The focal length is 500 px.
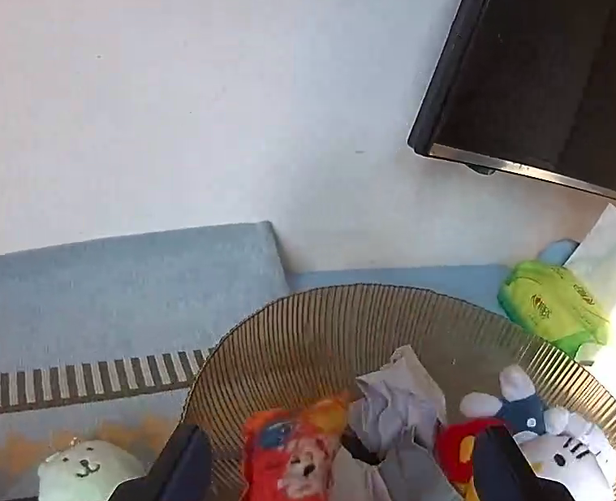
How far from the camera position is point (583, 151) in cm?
34.5

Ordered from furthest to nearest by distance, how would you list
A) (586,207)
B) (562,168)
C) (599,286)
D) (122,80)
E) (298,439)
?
(586,207) → (599,286) → (562,168) → (122,80) → (298,439)

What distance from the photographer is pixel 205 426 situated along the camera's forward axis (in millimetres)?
199

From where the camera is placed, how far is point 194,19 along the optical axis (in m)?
0.275

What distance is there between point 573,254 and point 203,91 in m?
0.400

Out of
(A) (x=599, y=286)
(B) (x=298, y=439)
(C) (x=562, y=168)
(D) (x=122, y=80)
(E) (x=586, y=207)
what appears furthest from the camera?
(E) (x=586, y=207)

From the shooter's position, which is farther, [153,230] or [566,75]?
[153,230]

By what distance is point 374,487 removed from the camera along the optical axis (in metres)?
0.218

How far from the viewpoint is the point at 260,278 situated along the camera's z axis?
37.2cm

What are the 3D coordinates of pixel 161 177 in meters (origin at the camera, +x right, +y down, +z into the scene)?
(-0.099, -0.051, 0.326)

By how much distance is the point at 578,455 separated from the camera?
0.205 meters

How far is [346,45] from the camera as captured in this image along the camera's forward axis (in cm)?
32.9

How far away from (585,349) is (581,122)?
0.626 ft

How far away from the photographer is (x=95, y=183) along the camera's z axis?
306 millimetres

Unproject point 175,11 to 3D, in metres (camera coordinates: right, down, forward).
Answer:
(-0.079, -0.143, 0.267)

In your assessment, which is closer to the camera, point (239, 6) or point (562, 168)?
point (239, 6)

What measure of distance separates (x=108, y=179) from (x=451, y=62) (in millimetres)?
223

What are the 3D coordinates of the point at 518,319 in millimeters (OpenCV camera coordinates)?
(208, 66, 461)

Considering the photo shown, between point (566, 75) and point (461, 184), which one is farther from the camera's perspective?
point (461, 184)

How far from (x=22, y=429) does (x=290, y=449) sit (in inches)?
5.92

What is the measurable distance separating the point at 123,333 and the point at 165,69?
0.554 feet

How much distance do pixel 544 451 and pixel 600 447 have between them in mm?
47

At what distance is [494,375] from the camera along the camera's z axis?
301 mm
